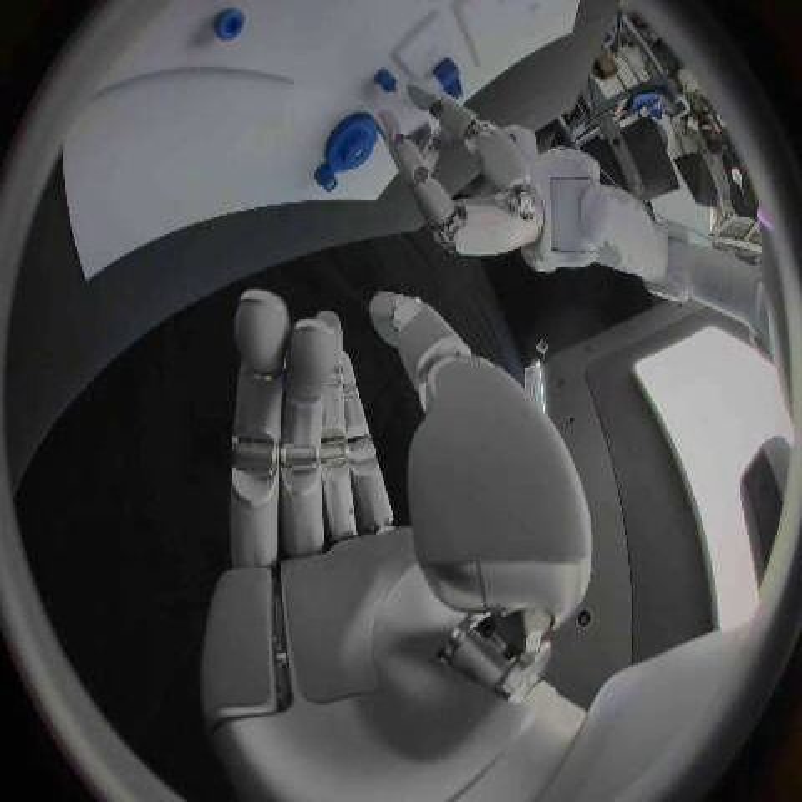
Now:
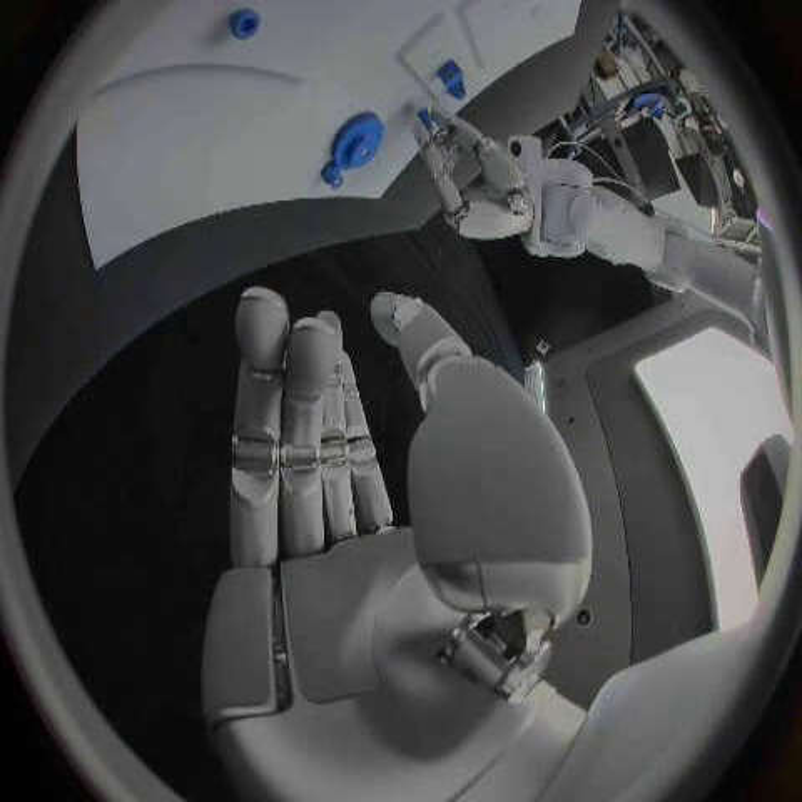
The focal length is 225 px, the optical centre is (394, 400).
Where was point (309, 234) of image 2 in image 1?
[306, 237]
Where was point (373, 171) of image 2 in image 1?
[368, 173]
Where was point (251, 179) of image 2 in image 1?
[246, 184]
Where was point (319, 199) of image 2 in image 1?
[314, 202]
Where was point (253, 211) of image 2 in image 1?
[248, 215]
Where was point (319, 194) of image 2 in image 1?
[314, 197]
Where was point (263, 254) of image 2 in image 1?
[259, 257]
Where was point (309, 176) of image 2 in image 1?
[303, 178]
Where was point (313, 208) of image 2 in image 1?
[309, 210]
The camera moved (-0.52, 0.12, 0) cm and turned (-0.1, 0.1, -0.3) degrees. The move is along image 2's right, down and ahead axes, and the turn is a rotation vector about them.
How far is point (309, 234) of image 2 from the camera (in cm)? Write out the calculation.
Same point in image 1: (306, 237)
Lens distortion: too large to triangulate
Depth ≈ 29.9 cm
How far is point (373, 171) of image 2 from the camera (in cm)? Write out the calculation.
Same point in image 1: (368, 173)
Lens distortion: small
Without the rotation = (368, 173) rotated by (0.1, -0.1, 0.3) degrees = (369, 172)
Disparity in x = 369 - 373 = -4 px, too small to triangulate
Depth ≈ 25.4 cm
